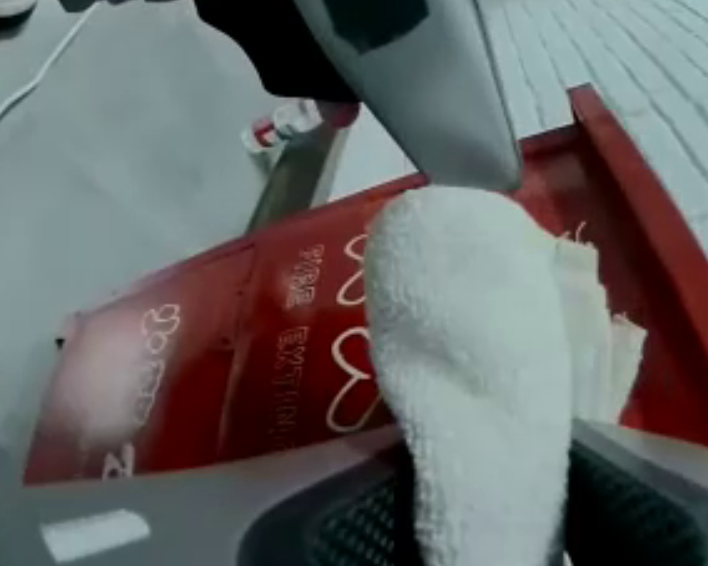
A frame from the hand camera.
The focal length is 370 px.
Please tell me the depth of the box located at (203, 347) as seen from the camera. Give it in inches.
9.8 in
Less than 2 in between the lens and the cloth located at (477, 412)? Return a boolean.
false
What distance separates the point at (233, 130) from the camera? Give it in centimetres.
78.1 cm
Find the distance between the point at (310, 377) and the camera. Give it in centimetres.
18.6 cm
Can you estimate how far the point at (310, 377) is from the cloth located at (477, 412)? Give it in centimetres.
12.0 cm
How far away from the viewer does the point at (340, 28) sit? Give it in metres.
0.072 m
